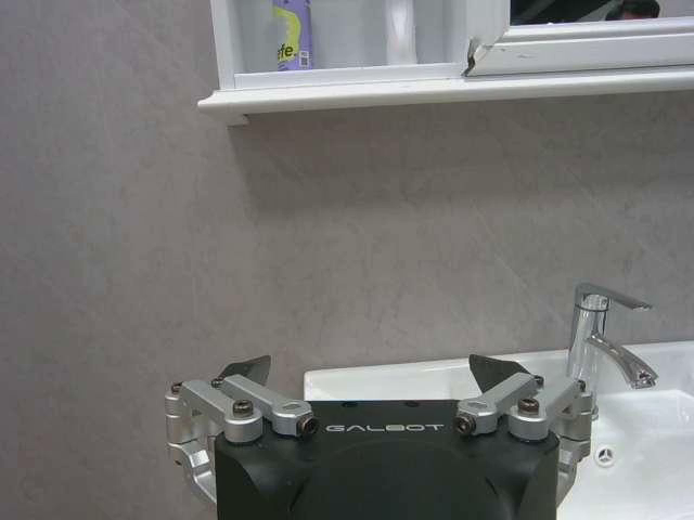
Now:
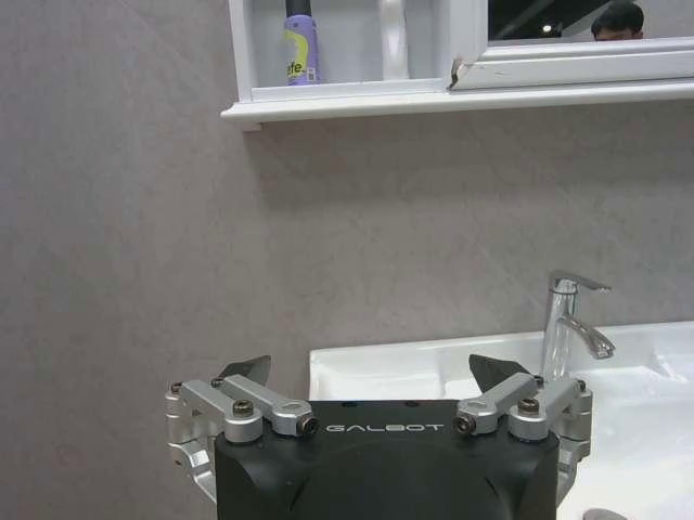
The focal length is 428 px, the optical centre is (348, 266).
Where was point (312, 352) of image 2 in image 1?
[307, 373]
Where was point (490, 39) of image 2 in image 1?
[512, 18]
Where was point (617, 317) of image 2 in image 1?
[648, 334]
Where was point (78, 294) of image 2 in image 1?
[44, 308]
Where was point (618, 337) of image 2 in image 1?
[652, 358]
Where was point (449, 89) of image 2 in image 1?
[464, 75]
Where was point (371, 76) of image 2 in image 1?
[373, 60]
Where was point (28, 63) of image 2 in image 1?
out of view
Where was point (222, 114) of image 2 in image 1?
[201, 103]
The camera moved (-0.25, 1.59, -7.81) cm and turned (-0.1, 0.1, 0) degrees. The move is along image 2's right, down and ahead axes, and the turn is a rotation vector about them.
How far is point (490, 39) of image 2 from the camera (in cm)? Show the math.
Same point in image 1: (512, 18)
Lens distortion: small
Corrected for the turn = (512, 18) rotated by (0.1, -0.1, 0) degrees = (511, 17)
Shift in y = 17 - 39 = -22 px
Pixels from centre = 17 - 266 = -249 px
Depth = (focal length * move down - pixels from centre * move ahead) / shift = (428 * 1.59 - (-249) * (-7.81)) / (-22) = (680.52 - 1944.69) / (-22) = -1264.17 / (-22) = 57.5 cm
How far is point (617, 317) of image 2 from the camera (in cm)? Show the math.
Same point in image 1: (648, 334)
Lens distortion: small
Corrected for the turn = (648, 334) rotated by (0.1, -0.1, 0) degrees = (647, 333)
Shift in x = 647 - 617 = 30 px
Pixels from centre = 647 - 348 = 299 px
Depth = (focal length * move right - pixels from centre * move ahead) / shift = (428 * (-0.25) - 299 * (-7.81)) / 30 = (-107 - (-2335.19)) / 30 = 2228.19 / 30 = 74.3 cm
